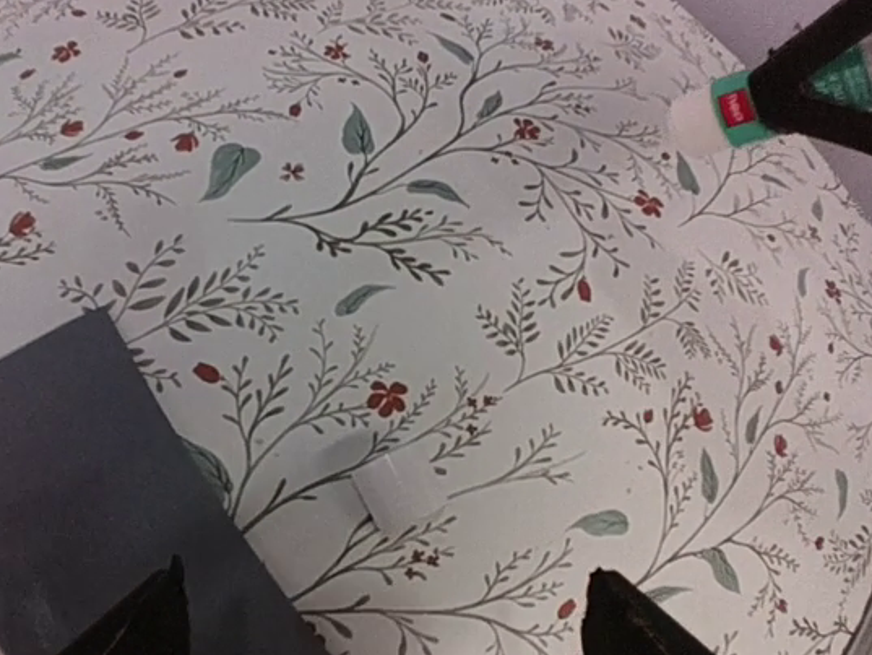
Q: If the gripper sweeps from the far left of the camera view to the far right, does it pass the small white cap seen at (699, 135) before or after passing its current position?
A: After.
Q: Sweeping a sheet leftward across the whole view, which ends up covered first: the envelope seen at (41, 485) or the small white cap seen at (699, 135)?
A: The small white cap.
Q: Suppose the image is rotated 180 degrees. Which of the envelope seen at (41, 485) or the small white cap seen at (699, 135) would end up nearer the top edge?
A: The envelope.
